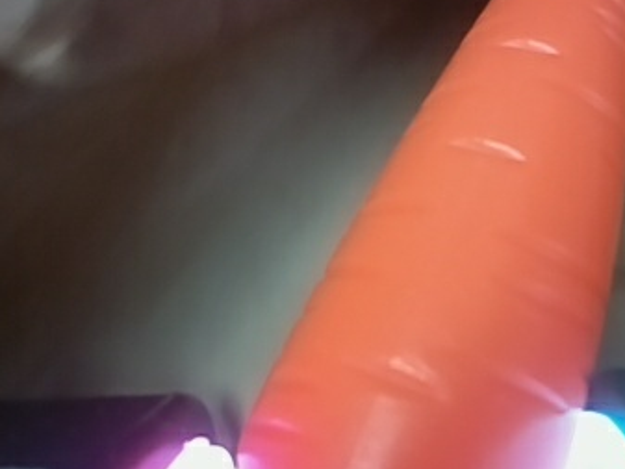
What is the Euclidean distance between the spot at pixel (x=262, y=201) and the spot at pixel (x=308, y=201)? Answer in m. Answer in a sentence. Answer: Taking depth into account, the spot at pixel (x=262, y=201) and the spot at pixel (x=308, y=201) are 0.013 m apart.
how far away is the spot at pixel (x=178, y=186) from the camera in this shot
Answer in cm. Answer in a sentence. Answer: The estimated depth of the spot at pixel (x=178, y=186) from the camera is 16.9 cm.
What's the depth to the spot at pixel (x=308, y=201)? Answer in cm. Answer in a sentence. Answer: In this image, the depth of the spot at pixel (x=308, y=201) is roughly 16.1 cm.
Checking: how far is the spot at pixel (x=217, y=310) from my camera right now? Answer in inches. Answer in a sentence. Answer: Along the camera's viewing axis, the spot at pixel (x=217, y=310) is 6.3 in out.
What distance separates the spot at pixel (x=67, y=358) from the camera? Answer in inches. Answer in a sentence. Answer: The range from the camera to the spot at pixel (x=67, y=358) is 6.5 in.
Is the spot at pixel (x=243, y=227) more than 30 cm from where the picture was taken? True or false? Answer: false
